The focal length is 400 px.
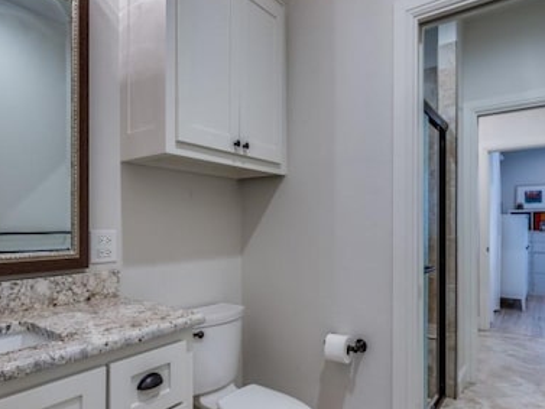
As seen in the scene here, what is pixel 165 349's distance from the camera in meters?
1.07

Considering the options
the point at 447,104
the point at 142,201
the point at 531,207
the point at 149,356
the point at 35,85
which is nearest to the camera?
the point at 149,356

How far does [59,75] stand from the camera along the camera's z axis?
1423 mm

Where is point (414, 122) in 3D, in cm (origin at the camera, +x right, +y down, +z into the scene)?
(57, -32, 167)

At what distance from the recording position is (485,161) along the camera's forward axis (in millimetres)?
4629

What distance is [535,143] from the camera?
13.6 feet

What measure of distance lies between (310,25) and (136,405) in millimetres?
1802

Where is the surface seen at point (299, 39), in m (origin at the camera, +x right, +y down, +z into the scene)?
(0.13, -0.80, 2.03)

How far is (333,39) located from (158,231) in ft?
3.92

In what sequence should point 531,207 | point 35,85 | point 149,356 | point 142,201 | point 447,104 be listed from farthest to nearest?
point 531,207, point 447,104, point 142,201, point 35,85, point 149,356

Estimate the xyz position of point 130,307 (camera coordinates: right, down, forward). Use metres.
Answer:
(-0.49, 0.36, 1.31)

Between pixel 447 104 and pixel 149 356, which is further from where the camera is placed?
pixel 447 104

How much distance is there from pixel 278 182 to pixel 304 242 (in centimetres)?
34

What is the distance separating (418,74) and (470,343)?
2189mm

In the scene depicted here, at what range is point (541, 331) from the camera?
170 inches

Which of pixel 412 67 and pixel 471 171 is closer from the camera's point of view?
pixel 412 67

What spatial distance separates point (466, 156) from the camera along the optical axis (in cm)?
298

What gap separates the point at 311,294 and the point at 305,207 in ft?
1.39

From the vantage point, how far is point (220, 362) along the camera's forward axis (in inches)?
66.3

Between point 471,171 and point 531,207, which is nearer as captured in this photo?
point 471,171

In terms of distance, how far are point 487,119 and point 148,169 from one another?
3.96 meters

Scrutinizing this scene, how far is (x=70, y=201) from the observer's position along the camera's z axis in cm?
140

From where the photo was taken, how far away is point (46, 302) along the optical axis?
1.29m
